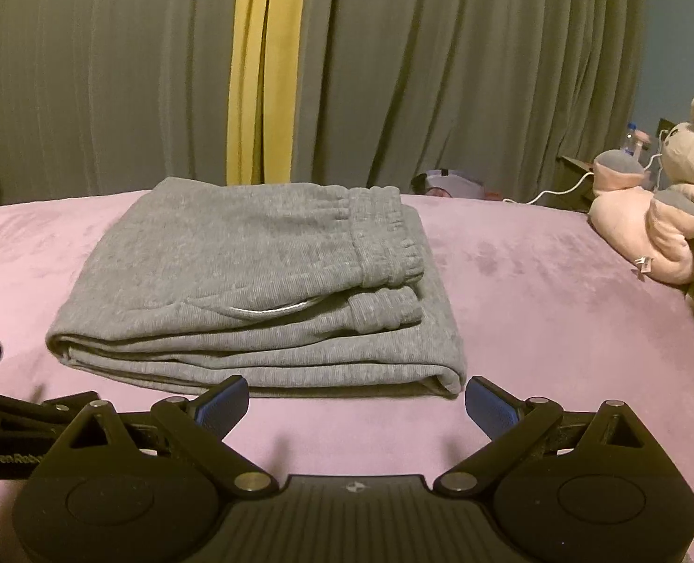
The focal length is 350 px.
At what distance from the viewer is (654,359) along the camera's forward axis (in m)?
0.263

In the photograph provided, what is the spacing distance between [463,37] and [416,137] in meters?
0.432

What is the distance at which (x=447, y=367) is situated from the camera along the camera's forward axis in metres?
0.220

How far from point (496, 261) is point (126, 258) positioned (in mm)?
397

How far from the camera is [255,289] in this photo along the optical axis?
228mm

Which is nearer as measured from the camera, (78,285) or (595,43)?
(78,285)

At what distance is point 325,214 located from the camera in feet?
1.017

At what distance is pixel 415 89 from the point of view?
3.464 feet

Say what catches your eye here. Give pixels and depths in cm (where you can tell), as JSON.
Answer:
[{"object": "pink plush toy", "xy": [666, 204]}, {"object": "yellow strip", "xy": [262, 82], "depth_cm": 98.5}]

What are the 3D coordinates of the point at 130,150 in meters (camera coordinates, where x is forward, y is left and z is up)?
(0.998, 0.768, 0.474)

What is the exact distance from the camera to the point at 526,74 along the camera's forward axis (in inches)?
39.70

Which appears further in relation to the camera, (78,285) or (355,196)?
(355,196)

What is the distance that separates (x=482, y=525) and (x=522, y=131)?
56.00 inches

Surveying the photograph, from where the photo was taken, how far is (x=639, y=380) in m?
0.242

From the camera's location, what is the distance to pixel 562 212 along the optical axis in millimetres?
583

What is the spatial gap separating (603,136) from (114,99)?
1928 mm

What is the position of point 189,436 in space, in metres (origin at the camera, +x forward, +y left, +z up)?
(0.069, 0.037, -0.035)

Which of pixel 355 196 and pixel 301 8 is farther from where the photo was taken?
pixel 301 8
